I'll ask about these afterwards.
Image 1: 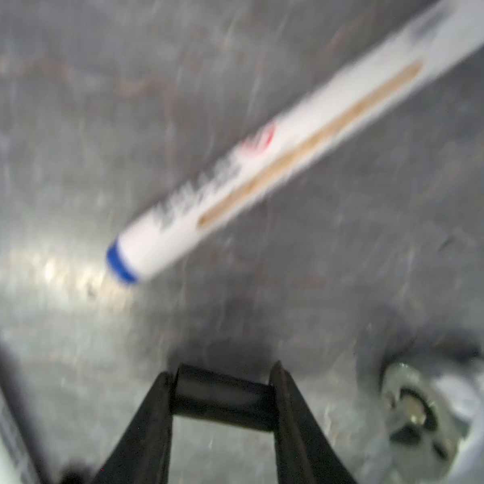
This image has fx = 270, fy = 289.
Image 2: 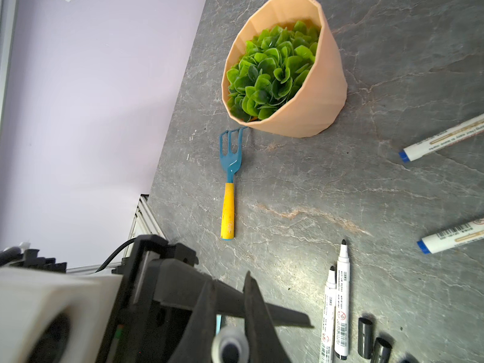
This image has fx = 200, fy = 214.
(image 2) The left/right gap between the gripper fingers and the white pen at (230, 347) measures 1 mm to the right.
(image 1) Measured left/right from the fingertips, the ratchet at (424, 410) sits 65 mm to the right.
